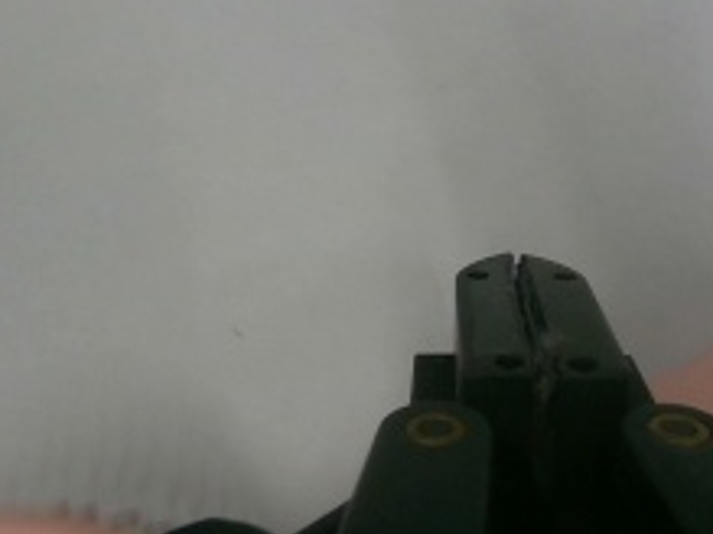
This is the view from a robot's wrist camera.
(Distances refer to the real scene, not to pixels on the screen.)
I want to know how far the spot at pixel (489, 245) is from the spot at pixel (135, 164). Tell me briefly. Approximately 6.8 cm.
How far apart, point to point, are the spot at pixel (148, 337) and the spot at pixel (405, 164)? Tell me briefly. Best guess: 5.6 cm.
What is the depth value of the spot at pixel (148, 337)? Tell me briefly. Depth: 13.0 cm.
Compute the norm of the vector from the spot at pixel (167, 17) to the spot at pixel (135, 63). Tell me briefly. Roughly 1.2 cm.
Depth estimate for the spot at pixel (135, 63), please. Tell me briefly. 14.5 cm from the camera.
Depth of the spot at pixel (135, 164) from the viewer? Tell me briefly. Looks like 13.9 cm.
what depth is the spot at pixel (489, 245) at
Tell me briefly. That's 13.0 cm.
